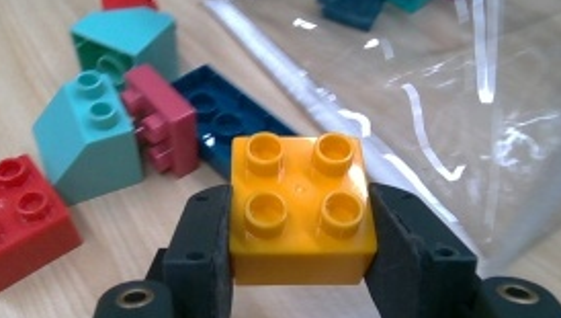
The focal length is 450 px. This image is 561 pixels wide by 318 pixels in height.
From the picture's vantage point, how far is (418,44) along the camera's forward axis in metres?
0.251

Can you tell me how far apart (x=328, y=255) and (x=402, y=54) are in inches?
6.97

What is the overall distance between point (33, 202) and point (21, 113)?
6.5cm

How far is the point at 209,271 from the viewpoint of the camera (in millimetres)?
70

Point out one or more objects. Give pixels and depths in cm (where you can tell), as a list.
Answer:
- clear bag [488,97]
- dark blue flat block [228,115]: 18.1 cm
- orange block [301,212]: 9.8 cm
- pink block [162,128]: 15.4 cm
- red block [5,222]: 13.1 cm
- teal block [84,142]: 14.3 cm

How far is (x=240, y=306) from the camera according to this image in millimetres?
143

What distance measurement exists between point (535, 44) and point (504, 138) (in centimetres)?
9.0

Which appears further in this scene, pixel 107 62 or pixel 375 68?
pixel 375 68

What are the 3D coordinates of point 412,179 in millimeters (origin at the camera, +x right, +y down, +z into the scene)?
(55, 9, 187)

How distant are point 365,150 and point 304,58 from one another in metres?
0.068

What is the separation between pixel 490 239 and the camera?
0.561 ft

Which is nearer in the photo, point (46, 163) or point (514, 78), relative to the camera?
point (46, 163)

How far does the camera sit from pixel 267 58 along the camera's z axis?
0.721 feet

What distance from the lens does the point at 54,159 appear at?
151mm

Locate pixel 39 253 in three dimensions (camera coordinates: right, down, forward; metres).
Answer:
(-0.077, 0.030, 0.138)

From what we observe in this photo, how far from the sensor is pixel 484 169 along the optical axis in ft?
0.644

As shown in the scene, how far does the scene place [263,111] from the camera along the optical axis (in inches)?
7.21

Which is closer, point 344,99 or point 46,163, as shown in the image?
point 46,163
